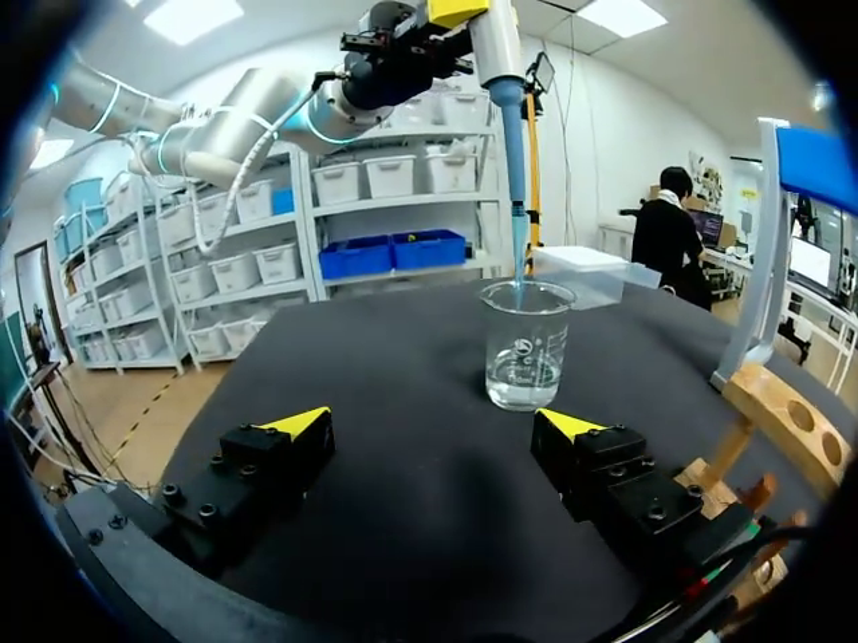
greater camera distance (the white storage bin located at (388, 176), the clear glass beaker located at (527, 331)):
The white storage bin
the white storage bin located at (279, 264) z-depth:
1541 millimetres
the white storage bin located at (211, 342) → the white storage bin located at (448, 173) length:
1932 millimetres
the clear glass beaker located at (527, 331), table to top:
80 millimetres
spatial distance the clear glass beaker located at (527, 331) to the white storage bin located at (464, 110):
1713 millimetres
